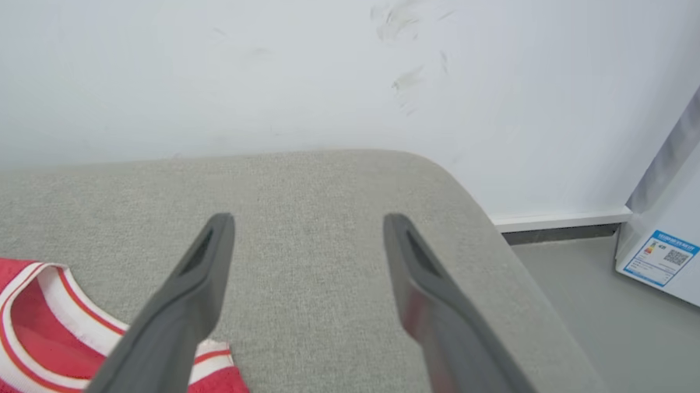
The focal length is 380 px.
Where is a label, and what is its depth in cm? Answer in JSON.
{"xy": [665, 255], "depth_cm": 67.2}
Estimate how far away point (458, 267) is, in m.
0.304
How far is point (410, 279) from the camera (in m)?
0.084
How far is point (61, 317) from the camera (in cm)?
24.7
